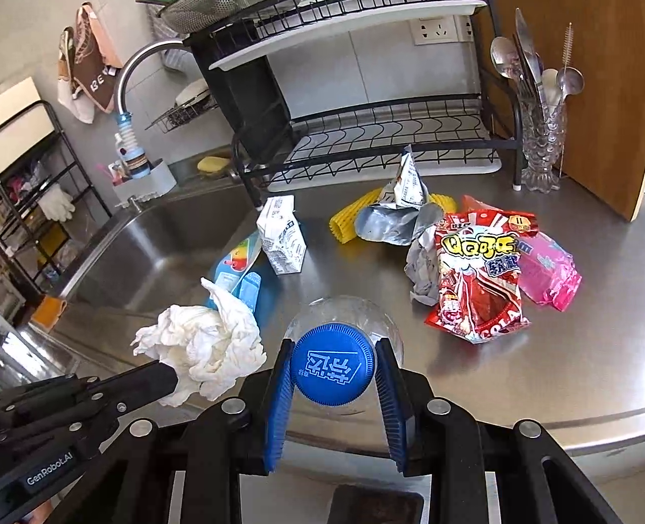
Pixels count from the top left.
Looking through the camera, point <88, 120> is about 67.1cm away.
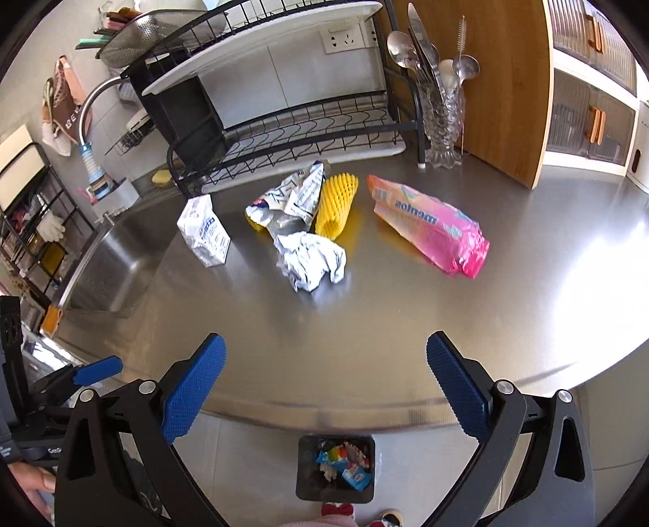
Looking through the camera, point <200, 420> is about 91.2cm away.
